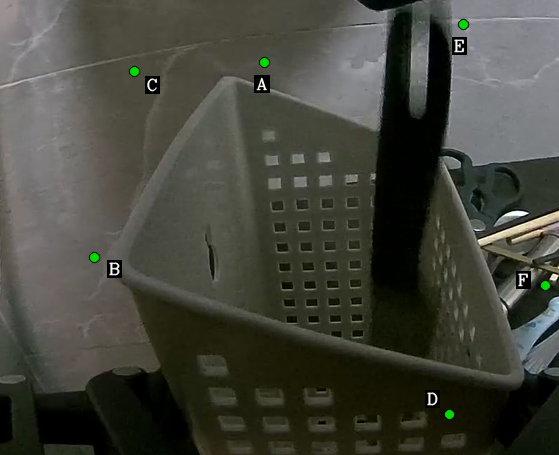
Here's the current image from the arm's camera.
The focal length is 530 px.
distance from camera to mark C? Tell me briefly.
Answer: Mark C lies at roughly 40.8 centimeters from the camera.
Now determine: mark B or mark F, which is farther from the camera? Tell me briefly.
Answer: Of mark B and mark F, the one sitting further away is mark B.
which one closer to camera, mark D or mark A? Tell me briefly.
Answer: Comparing mark D with mark A, the nearer to the camera is mark D.
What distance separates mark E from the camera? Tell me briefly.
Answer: Mark E appears at a camera distance of 40.6 centimeters.
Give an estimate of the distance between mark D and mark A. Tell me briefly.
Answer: The segment joining mark D and mark A has a length of 36.1 centimeters.
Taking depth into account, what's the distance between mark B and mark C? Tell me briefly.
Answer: The 3D distance between mark B and mark C comes to 18.8 centimeters.
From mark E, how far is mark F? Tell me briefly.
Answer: Mark F lies at a distance from mark E of about 23.0 centimeters.
